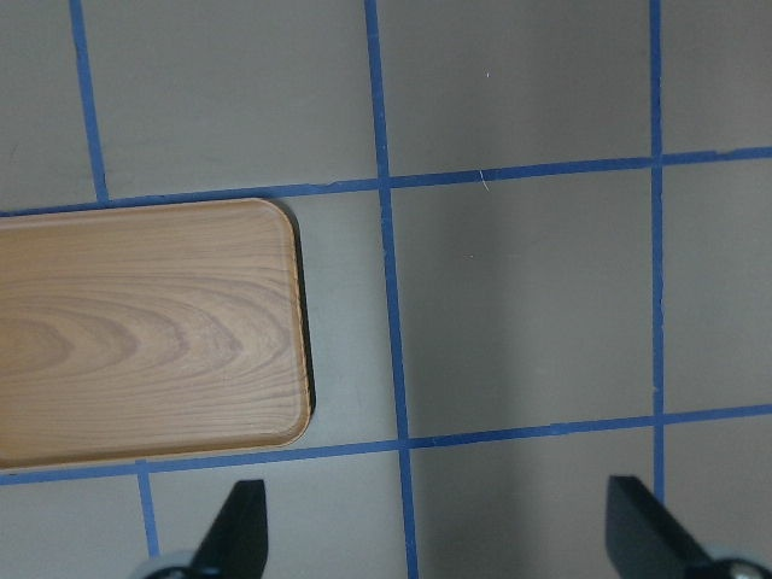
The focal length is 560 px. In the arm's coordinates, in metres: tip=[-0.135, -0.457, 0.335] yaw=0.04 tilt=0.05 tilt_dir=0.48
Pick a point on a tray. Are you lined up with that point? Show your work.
Tray: at (151, 320)
Going straight down, the gripper lands at: (389, 319)
Error right in the picture ≈ -0.213 m
Error up in the picture ≈ 0.005 m
Picture right, in the arm's axes = (cos(yaw), sin(yaw)) = (cos(0.04), sin(0.04)) = (0.999, 0.040)
Picture up, in the arm's axes = (-sin(yaw), cos(yaw)) = (-0.040, 0.999)
Move = error right * picture right + error up * picture up = -0.213 * (0.999, 0.040) + 0.005 * (-0.040, 0.999) = (-0.213, -0.004) m
New position = tip + move = (-0.135, -0.457) + (-0.213, -0.004) = (-0.348, -0.461) m
Distance to move = sqrt((-0.213)^2 + (-0.004)^2) = 0.213 m
Lined up (within 0.02 m)? 0.213 >= 0.02, so no
